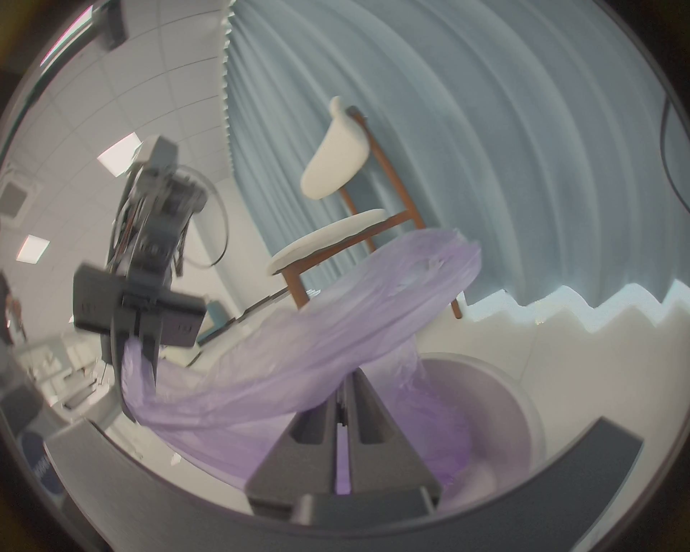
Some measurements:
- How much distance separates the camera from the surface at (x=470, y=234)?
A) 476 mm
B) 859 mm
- A
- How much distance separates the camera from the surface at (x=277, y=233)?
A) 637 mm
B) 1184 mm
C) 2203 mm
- C
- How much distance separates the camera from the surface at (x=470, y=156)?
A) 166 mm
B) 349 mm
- B
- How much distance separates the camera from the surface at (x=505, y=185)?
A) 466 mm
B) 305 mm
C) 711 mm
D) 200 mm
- B
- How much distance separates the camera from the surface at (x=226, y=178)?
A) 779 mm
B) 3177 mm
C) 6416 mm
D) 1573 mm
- B
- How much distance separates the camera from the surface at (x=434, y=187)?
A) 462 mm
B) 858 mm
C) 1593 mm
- A
